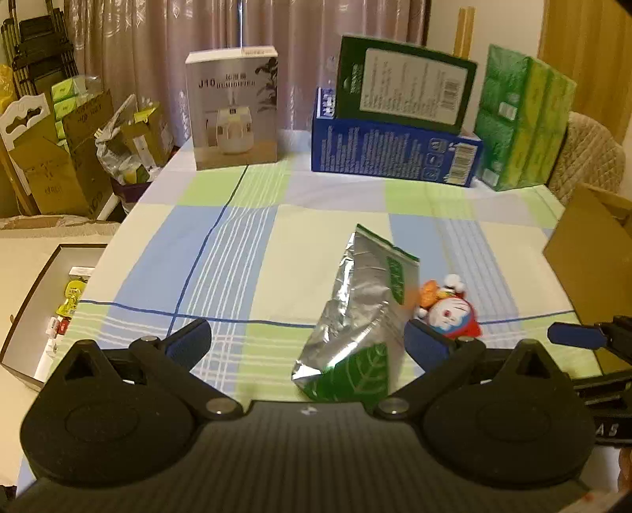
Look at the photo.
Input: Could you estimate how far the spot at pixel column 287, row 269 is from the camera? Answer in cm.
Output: I'd estimate 30.7cm.
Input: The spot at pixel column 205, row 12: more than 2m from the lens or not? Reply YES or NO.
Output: NO
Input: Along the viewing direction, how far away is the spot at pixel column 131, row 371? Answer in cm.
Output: Its depth is about 7.8cm.
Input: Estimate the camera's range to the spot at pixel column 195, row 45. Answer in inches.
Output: 42.4in.
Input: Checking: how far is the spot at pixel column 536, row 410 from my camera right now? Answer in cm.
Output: 4.6cm, roughly.
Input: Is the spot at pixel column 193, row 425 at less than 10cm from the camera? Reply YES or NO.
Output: YES
